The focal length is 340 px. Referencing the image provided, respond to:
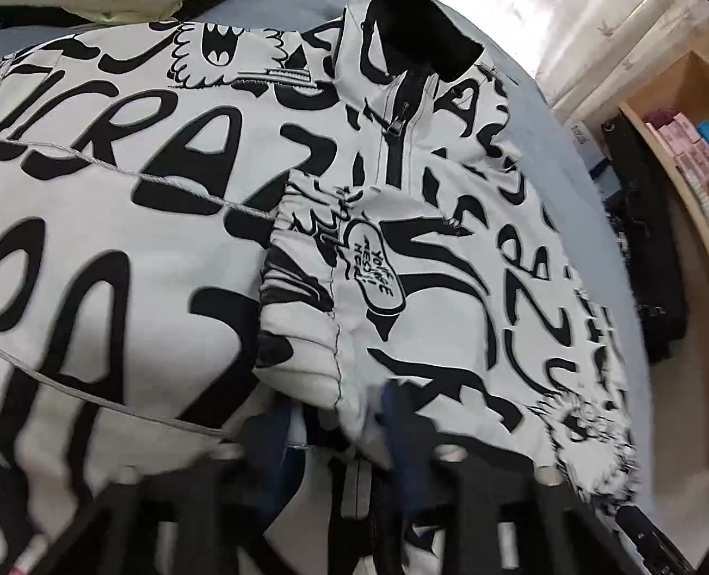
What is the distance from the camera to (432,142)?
0.25 metres

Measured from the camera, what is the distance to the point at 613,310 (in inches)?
13.53

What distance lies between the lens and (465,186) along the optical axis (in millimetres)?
247

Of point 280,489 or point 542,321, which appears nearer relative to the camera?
point 280,489

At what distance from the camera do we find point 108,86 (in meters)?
0.14

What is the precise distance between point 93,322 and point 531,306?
0.27 m

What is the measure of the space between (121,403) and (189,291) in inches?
1.99

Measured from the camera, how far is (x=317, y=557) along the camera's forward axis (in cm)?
10.0

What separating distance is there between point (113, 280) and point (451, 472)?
131 mm

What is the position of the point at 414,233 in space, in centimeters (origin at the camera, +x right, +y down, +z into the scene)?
(3.5, -3.1, 19.0)

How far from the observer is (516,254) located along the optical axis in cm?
25.0

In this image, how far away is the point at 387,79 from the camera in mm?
242

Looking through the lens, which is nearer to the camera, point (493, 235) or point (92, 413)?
point (92, 413)

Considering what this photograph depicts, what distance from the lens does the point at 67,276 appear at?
0.322ft

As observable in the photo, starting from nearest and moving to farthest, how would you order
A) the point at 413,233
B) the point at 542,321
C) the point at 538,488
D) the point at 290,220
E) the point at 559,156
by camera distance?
the point at 538,488
the point at 290,220
the point at 413,233
the point at 542,321
the point at 559,156

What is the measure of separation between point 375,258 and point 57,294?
0.466 feet

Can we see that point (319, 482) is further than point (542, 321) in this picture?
No

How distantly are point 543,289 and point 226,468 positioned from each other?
0.878 feet

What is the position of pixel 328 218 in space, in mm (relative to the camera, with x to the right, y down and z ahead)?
(-11, -31, 149)

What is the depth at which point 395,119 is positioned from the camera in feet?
0.79

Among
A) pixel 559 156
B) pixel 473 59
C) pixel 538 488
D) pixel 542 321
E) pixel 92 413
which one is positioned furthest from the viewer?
pixel 559 156

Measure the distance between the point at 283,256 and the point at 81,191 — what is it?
0.10 m

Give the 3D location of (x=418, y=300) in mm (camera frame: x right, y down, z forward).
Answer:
(32, 7, 169)
